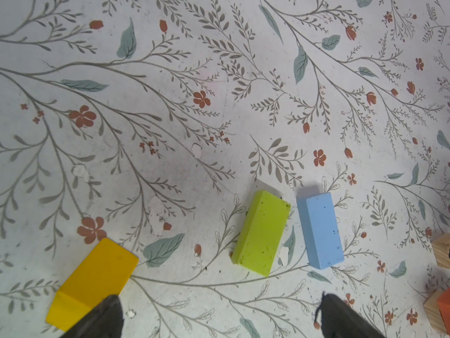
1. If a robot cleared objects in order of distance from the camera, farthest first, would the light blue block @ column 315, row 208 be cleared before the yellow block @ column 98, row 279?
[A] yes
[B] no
A
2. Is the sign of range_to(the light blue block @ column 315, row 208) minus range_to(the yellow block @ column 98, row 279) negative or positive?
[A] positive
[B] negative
A
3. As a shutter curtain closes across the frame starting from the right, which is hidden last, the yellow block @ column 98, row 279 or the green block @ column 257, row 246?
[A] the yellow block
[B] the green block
A
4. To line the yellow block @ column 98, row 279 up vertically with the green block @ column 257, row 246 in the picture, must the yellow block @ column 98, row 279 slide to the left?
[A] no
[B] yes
A
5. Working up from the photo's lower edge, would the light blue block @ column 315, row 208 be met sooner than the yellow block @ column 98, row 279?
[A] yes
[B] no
B
